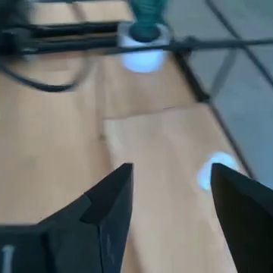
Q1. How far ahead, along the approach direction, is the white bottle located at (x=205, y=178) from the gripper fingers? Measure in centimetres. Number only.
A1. 21

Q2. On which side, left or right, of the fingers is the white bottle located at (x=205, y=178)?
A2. right

